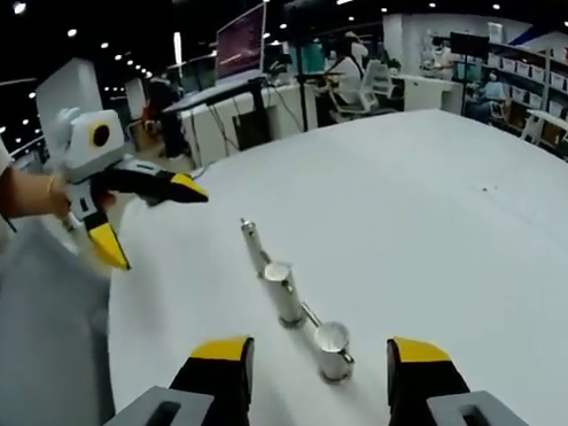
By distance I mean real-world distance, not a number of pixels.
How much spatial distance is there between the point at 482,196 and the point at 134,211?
66.8 centimetres

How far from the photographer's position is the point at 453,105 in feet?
9.254

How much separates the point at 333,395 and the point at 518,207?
39.6 cm

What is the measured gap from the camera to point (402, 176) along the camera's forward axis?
0.384m

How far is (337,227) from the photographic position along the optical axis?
0.978 ft

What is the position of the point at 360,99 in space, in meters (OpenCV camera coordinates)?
(0.753, -1.189, 2.226)

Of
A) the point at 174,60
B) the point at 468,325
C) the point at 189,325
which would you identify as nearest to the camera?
the point at 468,325

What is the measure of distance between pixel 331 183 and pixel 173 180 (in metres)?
0.250

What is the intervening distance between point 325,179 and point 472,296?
29.4 centimetres

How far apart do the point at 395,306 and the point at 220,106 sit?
208.2 cm

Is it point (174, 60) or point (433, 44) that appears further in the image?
point (174, 60)

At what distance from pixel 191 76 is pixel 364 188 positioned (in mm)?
5516

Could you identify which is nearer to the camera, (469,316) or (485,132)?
(469,316)

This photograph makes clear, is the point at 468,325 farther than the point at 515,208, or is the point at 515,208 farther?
the point at 515,208

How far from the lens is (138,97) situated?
4.341m

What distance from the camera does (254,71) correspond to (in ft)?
2.081

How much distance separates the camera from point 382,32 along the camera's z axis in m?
4.447

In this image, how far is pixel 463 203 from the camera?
0.293 metres

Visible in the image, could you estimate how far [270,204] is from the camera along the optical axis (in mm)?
373

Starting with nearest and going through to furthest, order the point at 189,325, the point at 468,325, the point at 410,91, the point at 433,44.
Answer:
the point at 468,325, the point at 189,325, the point at 410,91, the point at 433,44

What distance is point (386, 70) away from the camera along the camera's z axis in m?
2.969

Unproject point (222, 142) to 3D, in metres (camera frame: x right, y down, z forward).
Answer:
(-0.556, -0.621, 2.050)

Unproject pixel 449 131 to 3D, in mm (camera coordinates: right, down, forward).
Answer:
(488, -262, 584)
